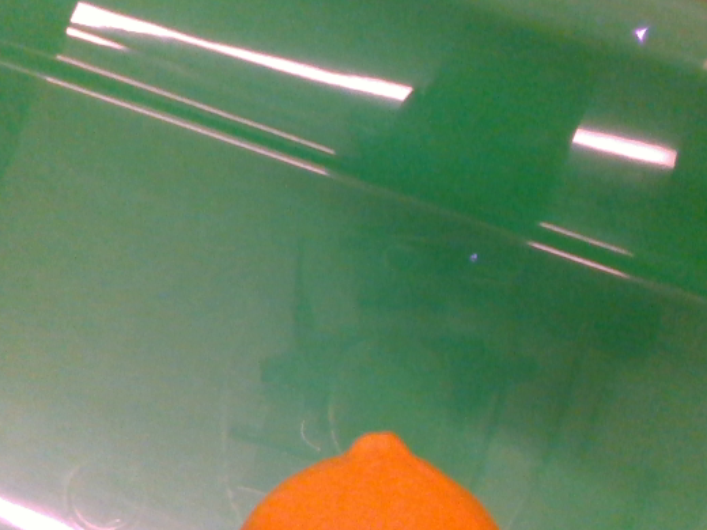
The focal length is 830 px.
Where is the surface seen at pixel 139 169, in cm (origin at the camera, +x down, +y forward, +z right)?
(-2.9, 25.3, -6.4)

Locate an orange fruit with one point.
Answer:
[369,523]

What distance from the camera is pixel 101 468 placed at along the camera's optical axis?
25.5cm

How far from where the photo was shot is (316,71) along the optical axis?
25.0cm

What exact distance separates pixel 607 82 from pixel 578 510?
12.8 cm

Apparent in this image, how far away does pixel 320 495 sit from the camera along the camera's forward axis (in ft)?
0.45

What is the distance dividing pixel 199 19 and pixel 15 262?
92mm

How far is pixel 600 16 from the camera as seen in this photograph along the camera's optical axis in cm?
24.6

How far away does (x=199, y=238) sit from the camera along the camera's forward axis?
252 millimetres

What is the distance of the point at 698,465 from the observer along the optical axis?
0.807 ft

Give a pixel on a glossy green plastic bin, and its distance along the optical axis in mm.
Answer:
[203,280], 252 mm

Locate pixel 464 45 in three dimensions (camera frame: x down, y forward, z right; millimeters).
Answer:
(-65, 248, 33)

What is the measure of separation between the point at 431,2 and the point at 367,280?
85 mm

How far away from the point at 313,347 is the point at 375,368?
0.79 inches

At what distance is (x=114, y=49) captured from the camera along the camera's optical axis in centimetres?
25.2

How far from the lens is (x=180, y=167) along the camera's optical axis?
0.25 m
